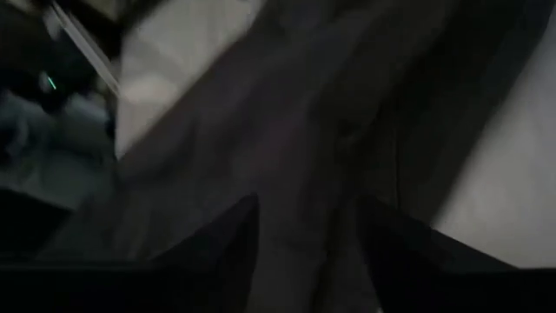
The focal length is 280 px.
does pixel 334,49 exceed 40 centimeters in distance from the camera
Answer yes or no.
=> no
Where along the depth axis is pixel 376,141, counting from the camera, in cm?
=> roughly 19.0 centimeters
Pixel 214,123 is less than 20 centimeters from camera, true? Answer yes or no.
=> no
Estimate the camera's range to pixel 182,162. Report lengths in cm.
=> roughly 29.1 centimeters
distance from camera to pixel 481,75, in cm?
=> roughly 17.0 centimeters
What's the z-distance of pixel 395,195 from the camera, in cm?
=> roughly 17.4 centimeters
